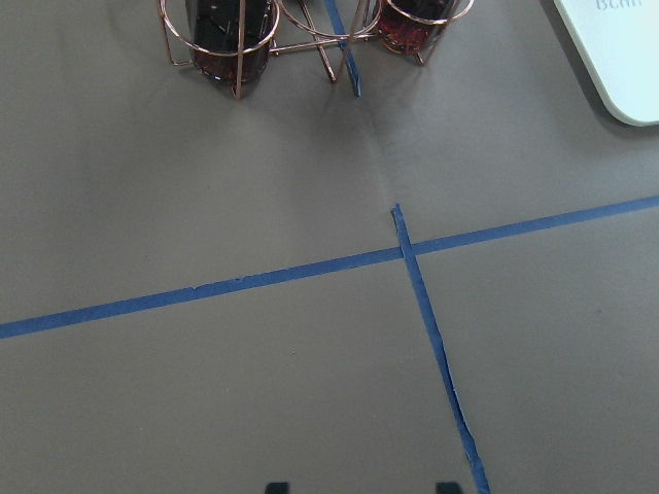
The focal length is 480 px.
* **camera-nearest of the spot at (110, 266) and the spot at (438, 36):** The spot at (110, 266).
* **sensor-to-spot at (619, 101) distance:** 40.5 cm.
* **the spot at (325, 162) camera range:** 39.0 cm.
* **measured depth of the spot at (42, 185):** 38.5 cm.
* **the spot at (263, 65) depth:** 40.9 cm.
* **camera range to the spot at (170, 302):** 36.0 cm.
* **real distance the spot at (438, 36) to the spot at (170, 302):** 32.1 cm.
